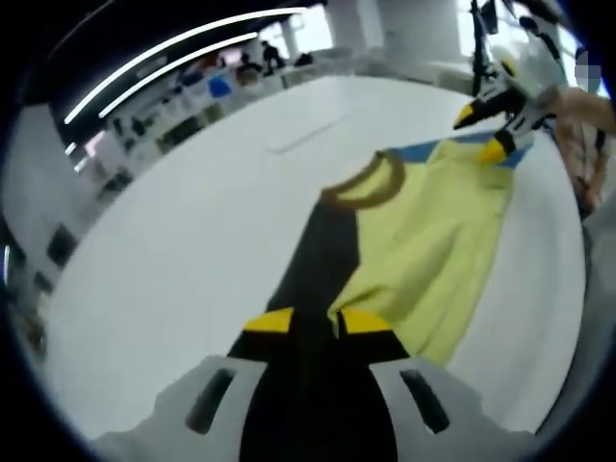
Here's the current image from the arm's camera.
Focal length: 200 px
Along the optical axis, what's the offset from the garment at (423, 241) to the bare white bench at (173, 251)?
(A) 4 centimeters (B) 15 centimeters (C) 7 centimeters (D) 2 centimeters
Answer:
(C) 7 centimeters
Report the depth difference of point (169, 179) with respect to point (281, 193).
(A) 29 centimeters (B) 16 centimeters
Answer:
(B) 16 centimeters
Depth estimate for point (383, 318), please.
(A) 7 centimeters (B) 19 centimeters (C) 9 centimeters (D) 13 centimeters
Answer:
(D) 13 centimeters
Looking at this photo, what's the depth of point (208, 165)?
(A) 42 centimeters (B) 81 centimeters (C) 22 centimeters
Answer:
(A) 42 centimeters
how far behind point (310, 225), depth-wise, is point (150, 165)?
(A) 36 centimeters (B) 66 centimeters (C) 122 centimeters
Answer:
(C) 122 centimeters
